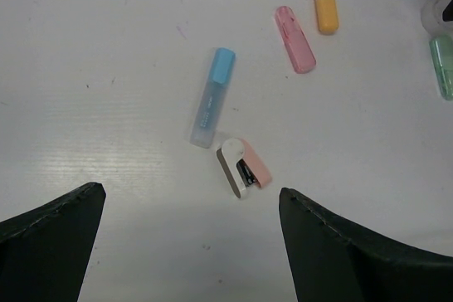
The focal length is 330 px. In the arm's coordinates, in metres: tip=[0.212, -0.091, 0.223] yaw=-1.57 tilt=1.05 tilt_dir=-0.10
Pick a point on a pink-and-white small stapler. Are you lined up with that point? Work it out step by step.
Pink-and-white small stapler: pixel (244, 168)
Spot straight below the gripper: (163, 201)
Gap right in the picture ~ 0.084 m
Gap up in the picture ~ 0.036 m
Picture right, in the arm's axes = (cos(yaw), sin(yaw)) = (cos(-1.57), sin(-1.57)) = (0.001, -1.000)
Picture up, in the arm's axes = (-sin(yaw), cos(yaw)) = (1.000, 0.001)
Move = gap right * picture right + gap up * picture up = 0.084 * (0.001, -1.000) + 0.036 * (1.000, 0.001) = (0.036, -0.084) m
Goal = tip + move = (0.212, -0.091) + (0.036, -0.084) = (0.248, -0.175) m
Distance to move = sqrt(0.036**2 + (-0.084)**2) = 0.091 m
Lined up (within 0.02 m)? 0.091 >= 0.02, so no
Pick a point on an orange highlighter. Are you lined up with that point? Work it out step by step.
Orange highlighter: pixel (327, 26)
Spot straight below the gripper: (163, 201)
Gap right in the picture ~ 0.191 m
Gap up in the picture ~ 0.212 m
Picture right, in the arm's axes = (cos(yaw), sin(yaw)) = (cos(-1.57), sin(-1.57)) = (0.001, -1.000)
Picture up, in the arm's axes = (-sin(yaw), cos(yaw)) = (1.000, 0.001)
Move = gap right * picture right + gap up * picture up = 0.191 * (0.001, -1.000) + 0.212 * (1.000, 0.001) = (0.212, -0.191) m
Goal = tip + move = (0.212, -0.091) + (0.212, -0.191) = (0.424, -0.282) m
Distance to move = sqrt(0.212**2 + (-0.191)**2) = 0.285 m
Lined up (within 0.02 m)? 0.285 >= 0.02, so no
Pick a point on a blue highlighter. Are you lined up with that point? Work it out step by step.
Blue highlighter: pixel (211, 107)
Spot straight below the gripper: (163, 201)
Gap right in the picture ~ 0.049 m
Gap up in the picture ~ 0.104 m
Picture right, in the arm's axes = (cos(yaw), sin(yaw)) = (cos(-1.57), sin(-1.57)) = (0.001, -1.000)
Picture up, in the arm's axes = (-sin(yaw), cos(yaw)) = (1.000, 0.001)
Move = gap right * picture right + gap up * picture up = 0.049 * (0.001, -1.000) + 0.104 * (1.000, 0.001) = (0.104, -0.049) m
Goal = tip + move = (0.212, -0.091) + (0.104, -0.049) = (0.316, -0.140) m
Distance to move = sqrt(0.104**2 + (-0.049)**2) = 0.115 m
Lined up (within 0.02 m)? 0.115 >= 0.02, so no
